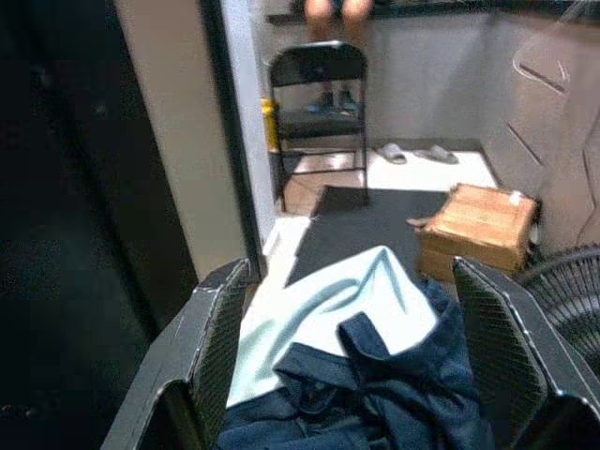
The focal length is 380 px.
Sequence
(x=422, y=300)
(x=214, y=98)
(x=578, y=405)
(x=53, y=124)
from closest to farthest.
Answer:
1. (x=578, y=405)
2. (x=53, y=124)
3. (x=422, y=300)
4. (x=214, y=98)

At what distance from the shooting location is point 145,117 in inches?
14.43

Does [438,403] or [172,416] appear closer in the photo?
[172,416]

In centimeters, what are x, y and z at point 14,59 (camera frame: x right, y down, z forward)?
(-18.3, -10.6, 24.0)

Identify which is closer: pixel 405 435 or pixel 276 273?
pixel 405 435

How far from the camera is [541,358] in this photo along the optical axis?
69mm

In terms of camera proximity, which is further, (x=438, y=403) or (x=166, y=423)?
(x=438, y=403)

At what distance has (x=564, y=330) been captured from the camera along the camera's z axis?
476 mm

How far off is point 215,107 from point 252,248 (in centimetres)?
47.3

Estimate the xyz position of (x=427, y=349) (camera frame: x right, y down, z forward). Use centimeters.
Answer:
(8.7, 8.7, 27.5)

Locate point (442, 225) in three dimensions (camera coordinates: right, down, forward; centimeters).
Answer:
(43.9, -0.7, 122.8)

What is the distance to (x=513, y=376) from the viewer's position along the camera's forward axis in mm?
76

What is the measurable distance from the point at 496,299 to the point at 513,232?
4.002 ft

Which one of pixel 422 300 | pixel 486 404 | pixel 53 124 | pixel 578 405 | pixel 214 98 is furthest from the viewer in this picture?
pixel 214 98

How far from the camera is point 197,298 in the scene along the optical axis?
0.086 m

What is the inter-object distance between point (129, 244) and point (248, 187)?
2.746 ft

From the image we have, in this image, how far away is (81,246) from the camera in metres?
0.296

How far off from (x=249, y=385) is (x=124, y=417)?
305mm

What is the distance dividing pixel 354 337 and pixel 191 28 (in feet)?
2.906

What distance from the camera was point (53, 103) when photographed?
0.882ft

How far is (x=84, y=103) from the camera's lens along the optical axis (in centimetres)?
29.5

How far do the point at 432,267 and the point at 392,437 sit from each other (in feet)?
3.426

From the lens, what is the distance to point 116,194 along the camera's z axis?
0.333 metres
